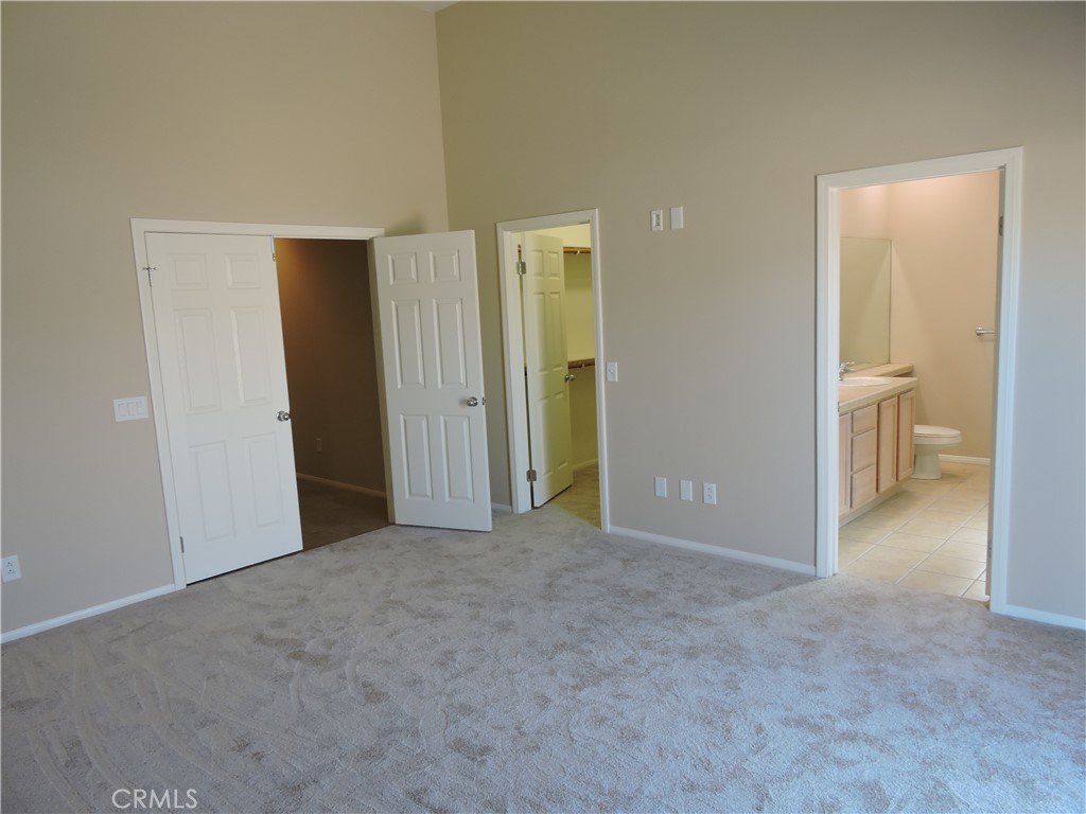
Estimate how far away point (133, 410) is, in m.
4.118
